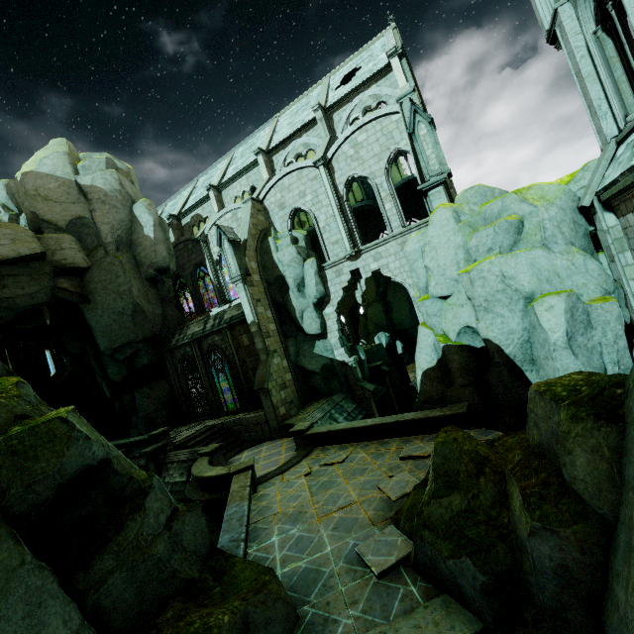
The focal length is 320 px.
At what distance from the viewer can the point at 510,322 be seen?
1020cm

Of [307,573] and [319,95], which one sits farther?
[319,95]

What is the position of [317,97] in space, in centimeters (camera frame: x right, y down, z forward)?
(4, -1861, 2689)

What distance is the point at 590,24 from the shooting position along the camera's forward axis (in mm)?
8492

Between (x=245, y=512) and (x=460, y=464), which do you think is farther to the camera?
(x=245, y=512)

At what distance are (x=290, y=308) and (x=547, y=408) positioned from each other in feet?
57.2

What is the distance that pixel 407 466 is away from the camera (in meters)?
10.4

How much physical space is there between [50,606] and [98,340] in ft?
70.7

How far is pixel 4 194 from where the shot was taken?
1125 inches

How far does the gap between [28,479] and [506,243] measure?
13067 millimetres

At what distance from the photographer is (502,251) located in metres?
10.4

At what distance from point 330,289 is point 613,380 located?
1785 cm

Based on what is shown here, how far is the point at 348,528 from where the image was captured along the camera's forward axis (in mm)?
8070

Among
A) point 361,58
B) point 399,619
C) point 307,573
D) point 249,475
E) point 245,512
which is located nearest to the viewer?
point 399,619

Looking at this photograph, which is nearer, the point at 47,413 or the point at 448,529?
the point at 448,529

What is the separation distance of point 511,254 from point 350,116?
18.5 m

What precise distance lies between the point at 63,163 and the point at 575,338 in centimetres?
3192

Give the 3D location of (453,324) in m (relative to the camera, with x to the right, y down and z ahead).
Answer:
(5.36, 0.29, 12.48)

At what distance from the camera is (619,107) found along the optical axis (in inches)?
331

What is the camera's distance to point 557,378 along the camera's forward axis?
5.01m

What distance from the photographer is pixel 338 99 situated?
22766 millimetres

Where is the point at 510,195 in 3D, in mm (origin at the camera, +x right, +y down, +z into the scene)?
(6553, -4106, 10727)

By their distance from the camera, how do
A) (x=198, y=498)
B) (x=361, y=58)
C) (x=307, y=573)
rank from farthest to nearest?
(x=361, y=58) > (x=198, y=498) > (x=307, y=573)
